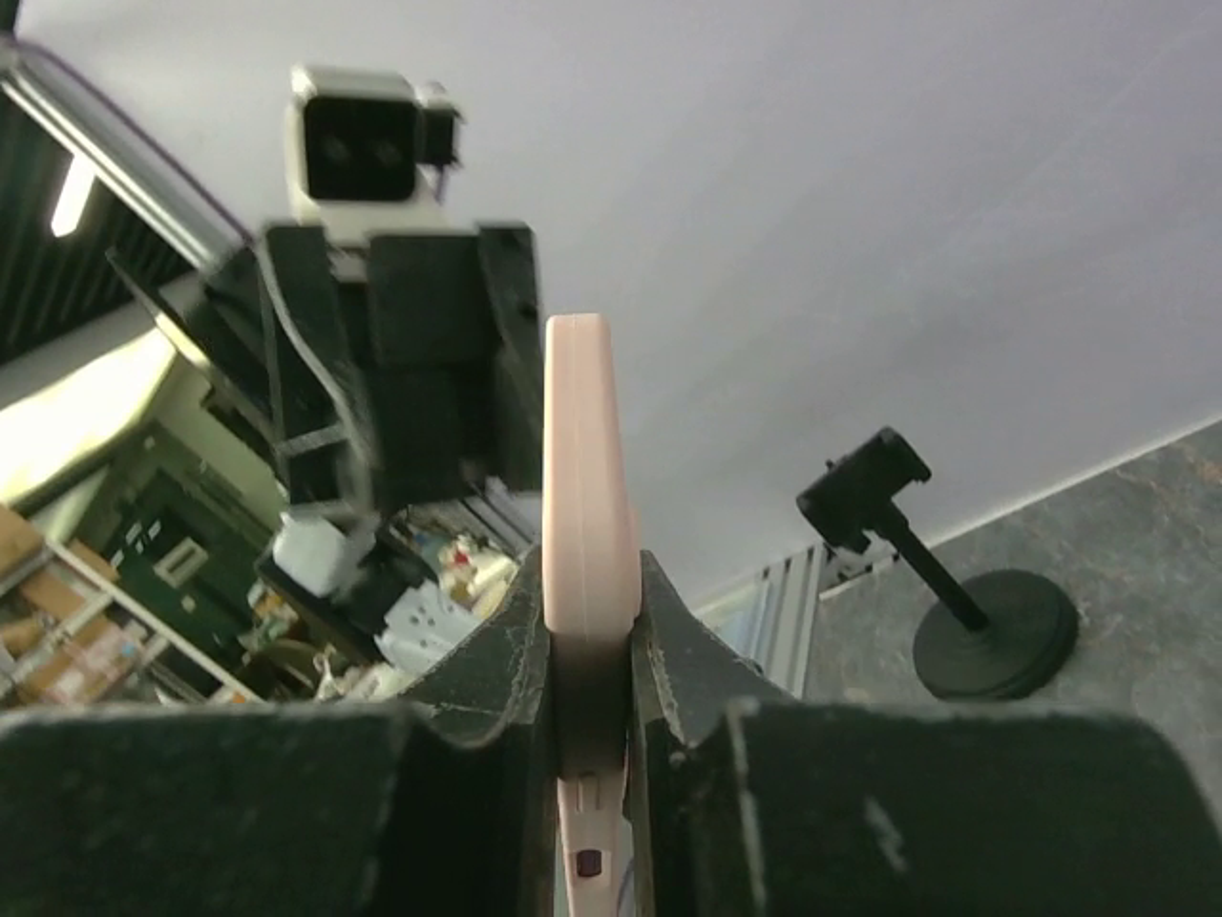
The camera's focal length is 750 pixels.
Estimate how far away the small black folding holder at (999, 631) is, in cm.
48.1
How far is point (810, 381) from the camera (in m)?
0.678
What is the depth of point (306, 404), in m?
0.247
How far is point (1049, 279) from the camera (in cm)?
56.2
